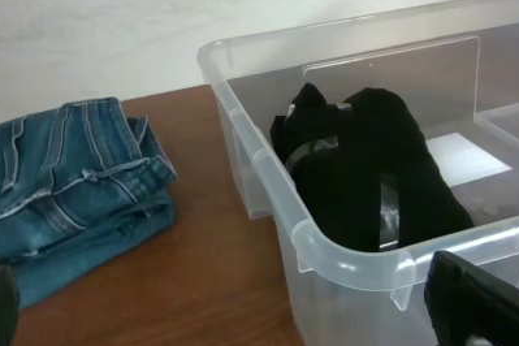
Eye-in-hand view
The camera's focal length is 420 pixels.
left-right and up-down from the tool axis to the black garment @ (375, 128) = 4.8 inches right, 3.1 inches down
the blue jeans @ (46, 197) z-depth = 12.3 inches
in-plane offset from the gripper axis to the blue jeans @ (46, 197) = 5.2 inches left, 4.4 inches down
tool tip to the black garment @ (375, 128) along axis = 9.3 inches
